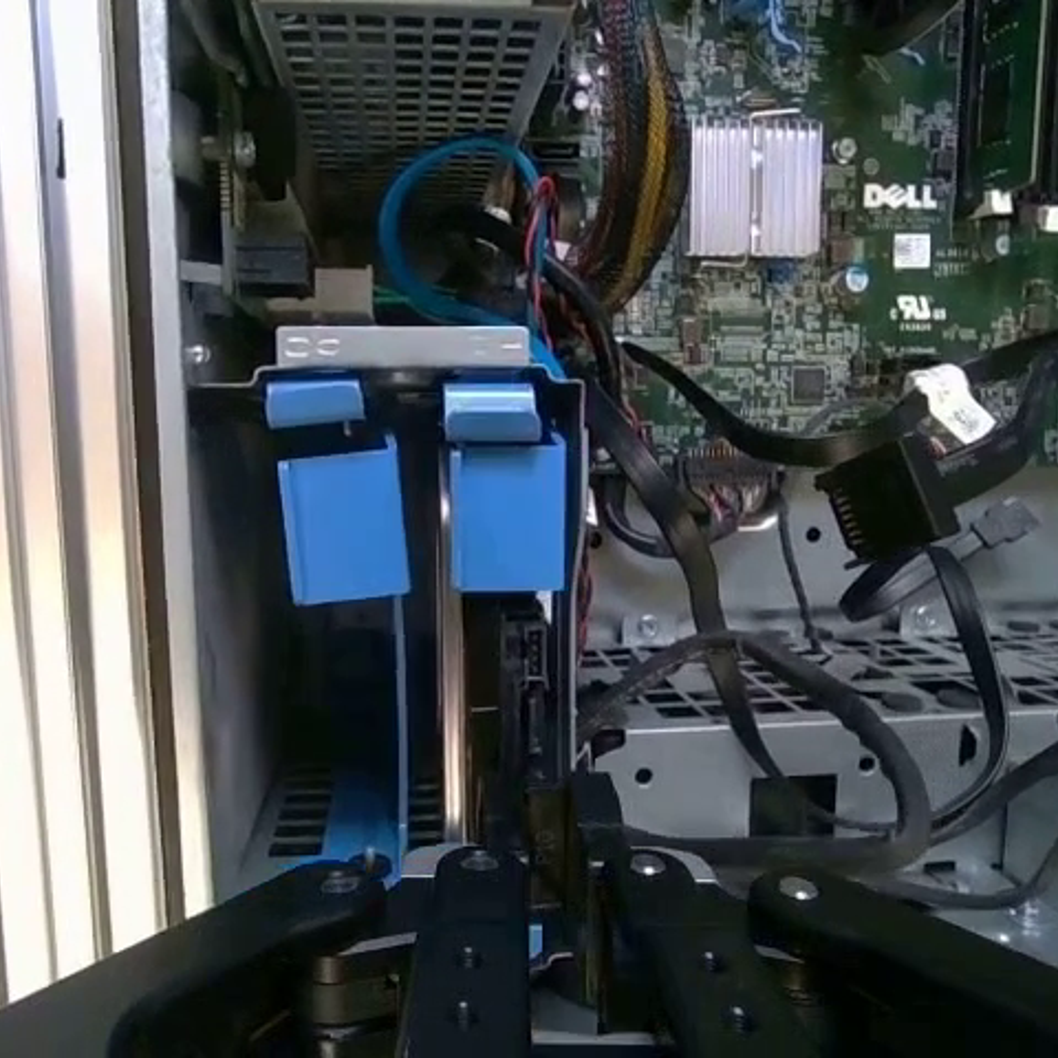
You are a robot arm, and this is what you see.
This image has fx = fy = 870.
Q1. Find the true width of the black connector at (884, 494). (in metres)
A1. 0.014 metres

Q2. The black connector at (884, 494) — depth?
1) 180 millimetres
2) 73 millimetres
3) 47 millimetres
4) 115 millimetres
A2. 4)

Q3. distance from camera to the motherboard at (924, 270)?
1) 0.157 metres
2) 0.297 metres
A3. 2)

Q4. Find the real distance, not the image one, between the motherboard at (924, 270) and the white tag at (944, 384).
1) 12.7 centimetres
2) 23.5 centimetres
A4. 1)

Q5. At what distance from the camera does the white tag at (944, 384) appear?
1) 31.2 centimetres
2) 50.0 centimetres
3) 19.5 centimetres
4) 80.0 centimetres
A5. 3)

